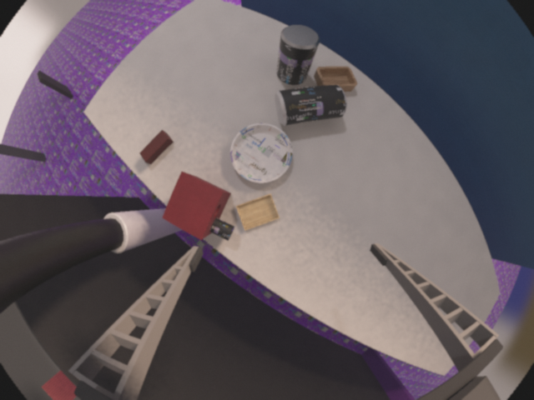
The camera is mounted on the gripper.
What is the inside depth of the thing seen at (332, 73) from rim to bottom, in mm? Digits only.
21
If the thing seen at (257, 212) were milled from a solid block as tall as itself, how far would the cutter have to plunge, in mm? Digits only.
8
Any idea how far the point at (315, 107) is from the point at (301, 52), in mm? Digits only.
98
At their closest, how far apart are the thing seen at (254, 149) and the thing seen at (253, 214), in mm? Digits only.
21
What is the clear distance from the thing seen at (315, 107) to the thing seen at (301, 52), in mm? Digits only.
31
